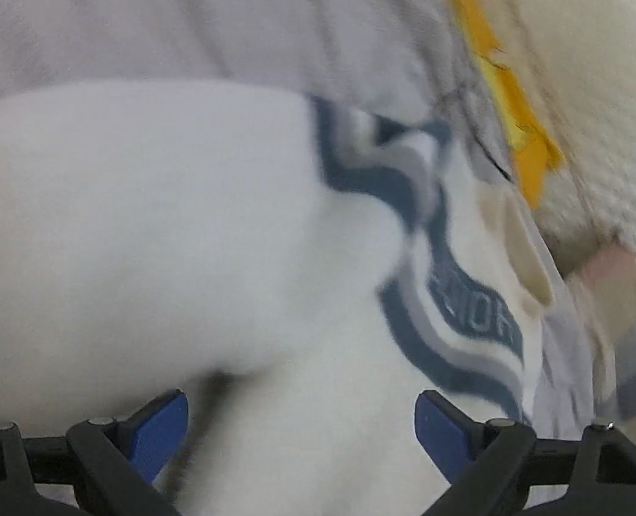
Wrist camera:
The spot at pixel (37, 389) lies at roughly 13.2 centimetres from the camera.
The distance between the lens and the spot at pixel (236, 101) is 24.2 centimetres.
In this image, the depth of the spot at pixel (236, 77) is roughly 25.0 centimetres.
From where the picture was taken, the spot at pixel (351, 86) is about 36.1 centimetres away.
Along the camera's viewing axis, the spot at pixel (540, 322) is 61.5 centimetres out.
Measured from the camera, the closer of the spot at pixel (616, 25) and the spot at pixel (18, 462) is the spot at pixel (18, 462).
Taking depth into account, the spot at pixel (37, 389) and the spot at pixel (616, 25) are 118.1 centimetres apart.
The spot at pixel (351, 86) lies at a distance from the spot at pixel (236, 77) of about 13.9 centimetres.
